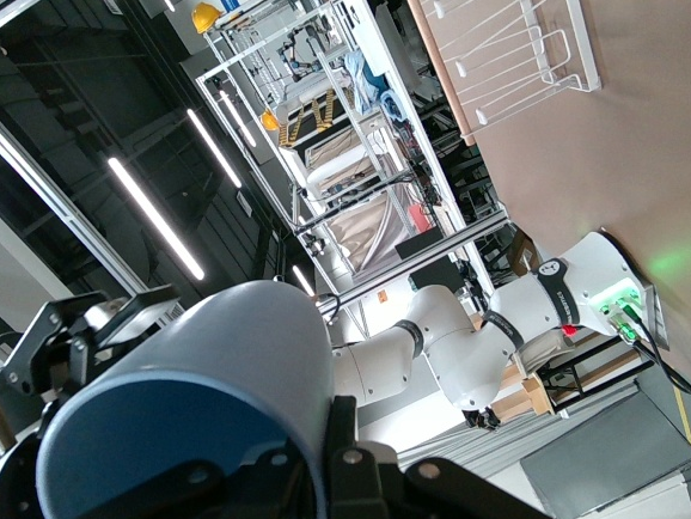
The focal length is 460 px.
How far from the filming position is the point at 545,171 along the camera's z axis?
39.12 inches

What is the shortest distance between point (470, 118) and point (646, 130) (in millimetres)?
235

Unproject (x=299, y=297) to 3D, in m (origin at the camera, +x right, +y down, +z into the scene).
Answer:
(-0.018, 0.015, 0.180)

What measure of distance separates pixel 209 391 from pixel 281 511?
101 millimetres

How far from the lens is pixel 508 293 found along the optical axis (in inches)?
32.67

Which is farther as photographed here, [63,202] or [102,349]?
[63,202]

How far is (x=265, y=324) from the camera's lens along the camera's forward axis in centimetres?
14.5

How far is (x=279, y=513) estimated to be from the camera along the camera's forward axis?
9.1 centimetres

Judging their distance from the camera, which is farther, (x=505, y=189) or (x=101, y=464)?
(x=505, y=189)

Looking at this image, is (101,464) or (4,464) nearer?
(101,464)

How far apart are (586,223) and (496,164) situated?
499 mm

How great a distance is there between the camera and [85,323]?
0.331 m

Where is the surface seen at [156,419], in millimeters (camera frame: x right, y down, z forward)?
(-67, 56, 165)

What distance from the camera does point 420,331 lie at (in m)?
0.825

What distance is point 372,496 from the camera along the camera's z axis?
95mm

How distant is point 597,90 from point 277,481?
0.707 meters

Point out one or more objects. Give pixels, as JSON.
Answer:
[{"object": "cup", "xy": [201, 391]}]

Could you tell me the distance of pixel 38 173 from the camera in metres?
1.278
